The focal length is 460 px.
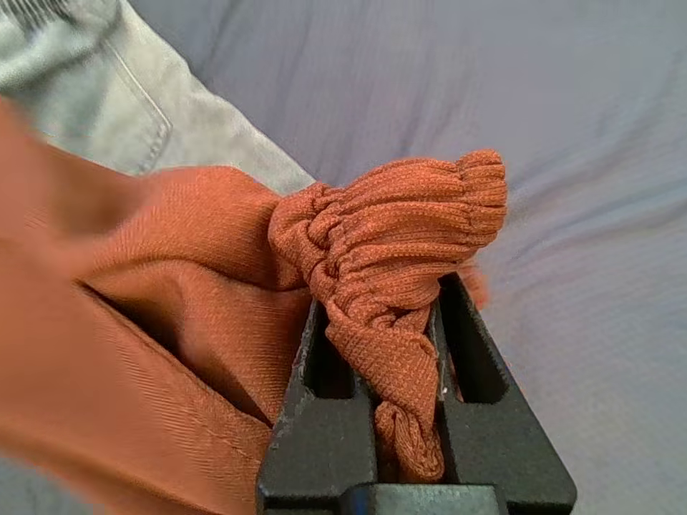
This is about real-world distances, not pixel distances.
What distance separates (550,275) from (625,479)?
17.2cm

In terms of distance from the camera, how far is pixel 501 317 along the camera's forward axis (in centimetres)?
40.3

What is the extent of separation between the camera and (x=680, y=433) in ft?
1.20

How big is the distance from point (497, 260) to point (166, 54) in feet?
1.21

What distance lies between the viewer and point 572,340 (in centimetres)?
39.2

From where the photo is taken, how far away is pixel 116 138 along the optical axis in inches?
16.84

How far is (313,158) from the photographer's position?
1.452 ft

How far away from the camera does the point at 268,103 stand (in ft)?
1.50

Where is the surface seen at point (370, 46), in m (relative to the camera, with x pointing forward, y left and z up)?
(0.453, -0.026, 0.207)

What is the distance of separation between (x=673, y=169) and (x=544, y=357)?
0.20 metres

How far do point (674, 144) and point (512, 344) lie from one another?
0.759 feet

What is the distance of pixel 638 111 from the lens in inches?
16.37

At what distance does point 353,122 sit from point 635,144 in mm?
257

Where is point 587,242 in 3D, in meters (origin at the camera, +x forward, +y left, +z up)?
(0.405, -0.215, 0.013)

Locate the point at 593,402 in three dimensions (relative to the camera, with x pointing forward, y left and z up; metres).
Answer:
(0.379, -0.207, -0.120)

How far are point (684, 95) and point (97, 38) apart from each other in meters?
0.55

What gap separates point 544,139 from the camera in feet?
1.38

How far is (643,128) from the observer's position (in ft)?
1.36
